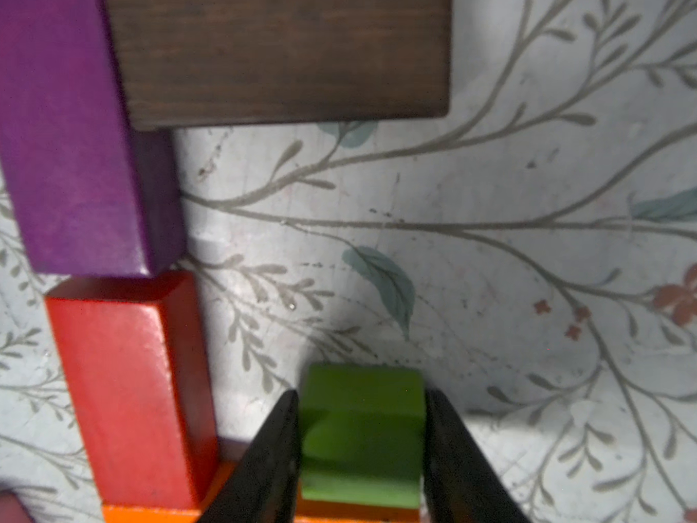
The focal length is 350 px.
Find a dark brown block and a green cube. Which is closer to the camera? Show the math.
Dark brown block: pixel (283, 22), depth ≈ 5.8 cm
Green cube: pixel (362, 406), depth ≈ 8.3 cm
Depths: 5.8 < 8.3
Closer: dark brown block
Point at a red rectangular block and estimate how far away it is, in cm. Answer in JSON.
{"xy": [126, 324], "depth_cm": 7.9}
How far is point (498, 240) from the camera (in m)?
0.082
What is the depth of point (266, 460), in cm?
6.9
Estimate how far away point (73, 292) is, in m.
0.079
